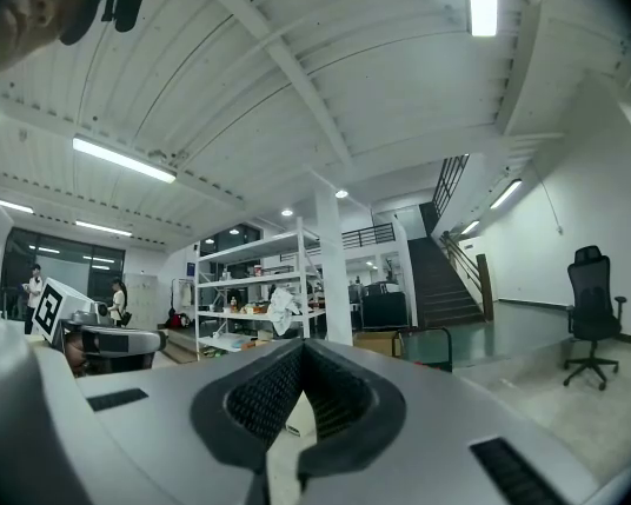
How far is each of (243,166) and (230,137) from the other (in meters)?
0.514

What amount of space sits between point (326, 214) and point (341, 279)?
82.3cm

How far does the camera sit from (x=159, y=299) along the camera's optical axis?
4.061 meters

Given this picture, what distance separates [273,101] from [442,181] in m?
5.256

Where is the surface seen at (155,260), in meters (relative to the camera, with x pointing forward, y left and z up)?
(4.243, 4.784, -0.257)

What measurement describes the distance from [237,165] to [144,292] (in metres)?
4.319

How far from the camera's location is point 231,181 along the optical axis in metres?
2.403

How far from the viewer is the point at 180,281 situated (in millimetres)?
4690

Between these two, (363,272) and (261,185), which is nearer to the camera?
(261,185)

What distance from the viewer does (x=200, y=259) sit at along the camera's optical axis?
2492 millimetres

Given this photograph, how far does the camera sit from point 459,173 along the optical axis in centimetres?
314.8

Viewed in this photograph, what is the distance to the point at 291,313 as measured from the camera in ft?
5.413

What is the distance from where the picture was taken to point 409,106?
139.4 centimetres

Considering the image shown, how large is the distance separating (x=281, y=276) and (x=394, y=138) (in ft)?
6.782

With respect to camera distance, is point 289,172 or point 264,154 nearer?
point 264,154

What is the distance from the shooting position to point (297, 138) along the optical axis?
1.799 m

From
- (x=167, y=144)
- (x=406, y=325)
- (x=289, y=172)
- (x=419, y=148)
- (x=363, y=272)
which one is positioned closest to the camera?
(x=167, y=144)

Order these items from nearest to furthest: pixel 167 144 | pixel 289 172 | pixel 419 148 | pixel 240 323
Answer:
pixel 167 144 < pixel 419 148 < pixel 289 172 < pixel 240 323

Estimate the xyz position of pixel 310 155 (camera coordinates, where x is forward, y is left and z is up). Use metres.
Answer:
(2.101, 0.060, 1.227)

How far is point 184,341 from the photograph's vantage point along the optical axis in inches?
128.56

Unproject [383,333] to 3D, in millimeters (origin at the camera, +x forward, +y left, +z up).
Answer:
(2386, -986, -1175)

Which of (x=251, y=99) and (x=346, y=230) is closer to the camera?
(x=251, y=99)

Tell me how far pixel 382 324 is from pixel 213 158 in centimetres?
377.6
